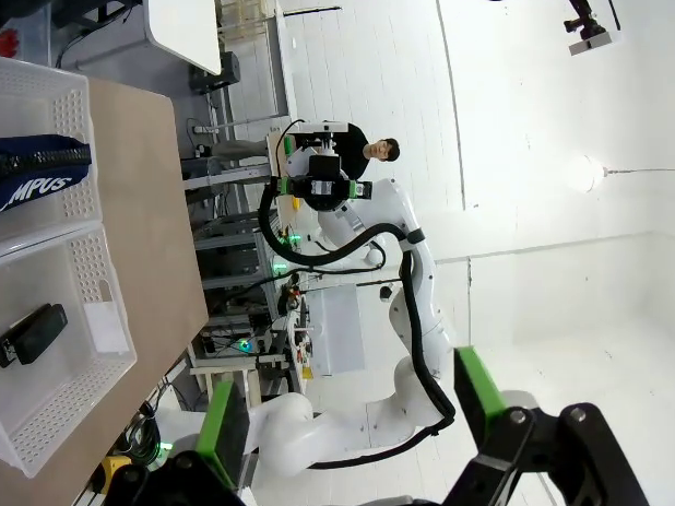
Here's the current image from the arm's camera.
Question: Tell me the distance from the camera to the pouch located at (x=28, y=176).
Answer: It's about 0.32 m away.

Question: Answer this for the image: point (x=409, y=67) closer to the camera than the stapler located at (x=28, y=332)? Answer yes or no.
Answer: No.

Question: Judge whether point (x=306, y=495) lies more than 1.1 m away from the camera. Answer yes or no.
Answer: Yes.

